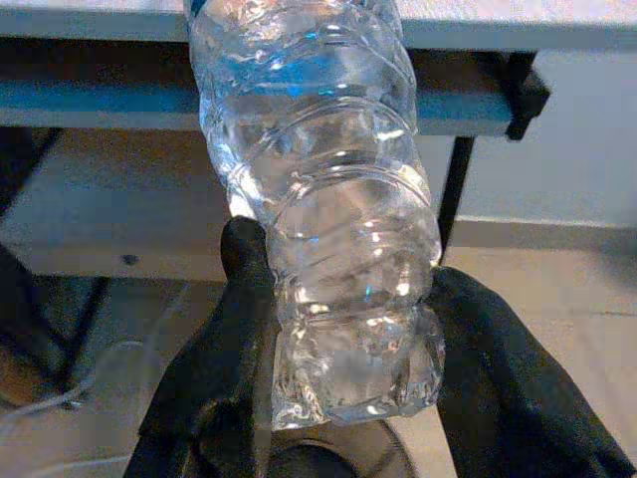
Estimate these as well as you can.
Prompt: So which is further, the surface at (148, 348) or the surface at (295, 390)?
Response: the surface at (148, 348)

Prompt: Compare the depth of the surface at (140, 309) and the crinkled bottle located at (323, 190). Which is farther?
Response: the surface at (140, 309)

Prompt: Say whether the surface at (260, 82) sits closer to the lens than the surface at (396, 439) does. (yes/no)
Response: yes

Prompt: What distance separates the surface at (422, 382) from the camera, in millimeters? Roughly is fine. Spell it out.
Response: eighty-nine millimetres

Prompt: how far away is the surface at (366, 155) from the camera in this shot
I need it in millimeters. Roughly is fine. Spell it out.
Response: ninety-six millimetres

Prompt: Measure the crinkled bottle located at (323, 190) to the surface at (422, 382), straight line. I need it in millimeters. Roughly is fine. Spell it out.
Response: forty-eight millimetres

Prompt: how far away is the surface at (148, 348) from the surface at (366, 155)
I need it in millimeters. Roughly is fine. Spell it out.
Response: eight hundred thirty-four millimetres

